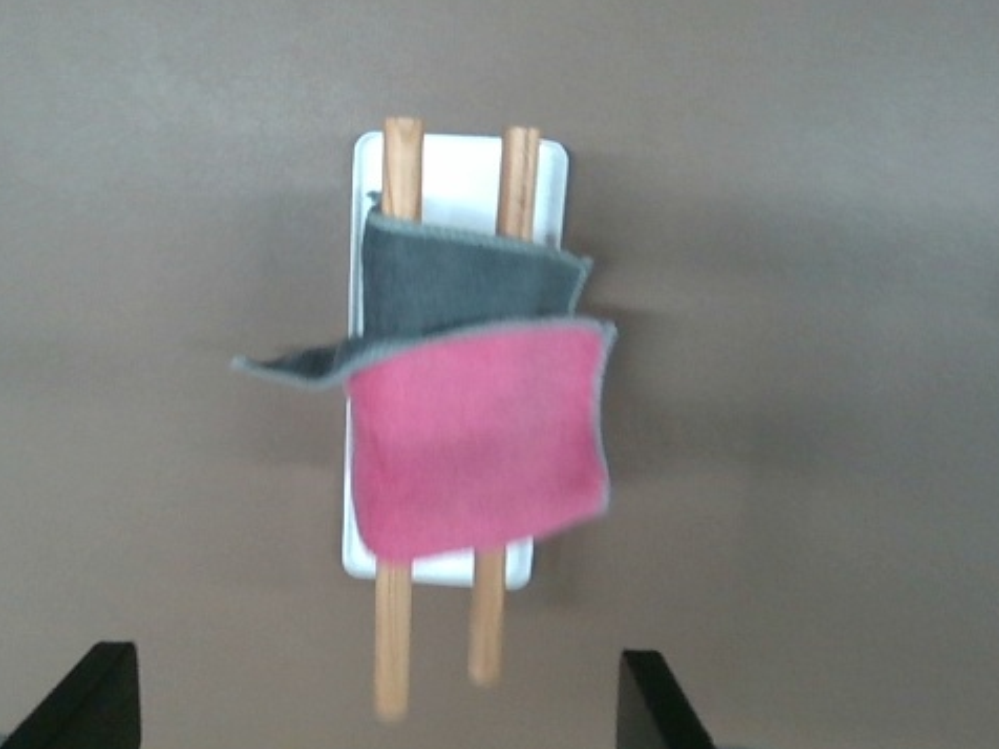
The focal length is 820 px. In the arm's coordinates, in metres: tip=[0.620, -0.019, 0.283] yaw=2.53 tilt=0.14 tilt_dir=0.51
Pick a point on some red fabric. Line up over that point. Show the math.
Red fabric: pixel (475, 429)
Spot straight below the gripper: (429, 464)
Gap right in the picture: about 0.017 m
Gap up in the picture: about 0.012 m
Picture right, in the arm's axes = (cos(yaw), sin(yaw)) = (cos(2.53), sin(2.53)) = (-0.819, 0.574)
Picture up, in the arm's axes = (-sin(yaw), cos(yaw)) = (-0.574, -0.819)
Move = gap right * picture right + gap up * picture up = 0.017 * (-0.819, 0.574) + 0.012 * (-0.574, -0.819) = (-0.021, 0.000) m
Goal = tip + move = (0.620, -0.019) + (-0.021, 0.000) = (0.599, -0.019) m
Length of the move = sqrt((-0.021)^2 + 0.000^2) = 0.021 m
Lined up before the move (within 0.02 m)? 0.021 >= 0.02, so no
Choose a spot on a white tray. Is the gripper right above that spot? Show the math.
White tray: pixel (460, 166)
Spot straight below the gripper: (429, 464)
Gap right in the picture: about 0.010 m
Gap up in the picture: about 0.117 m
Picture right, in the arm's axes = (cos(yaw), sin(yaw)) = (cos(2.53), sin(2.53)) = (-0.819, 0.574)
Picture up, in the arm's axes = (-sin(yaw), cos(yaw)) = (-0.574, -0.819)
Move = gap right * picture right + gap up * picture up = 0.010 * (-0.819, 0.574) + 0.117 * (-0.574, -0.819) = (-0.075, -0.090) m
Goal = tip + move = (0.620, -0.019) + (-0.075, -0.090) = (0.545, -0.109) m
Length of the move = sqrt((-0.075)^2 + (-0.090)^2) = 0.117 m
Lined up (within 0.02 m)? 0.117 >= 0.02, so no
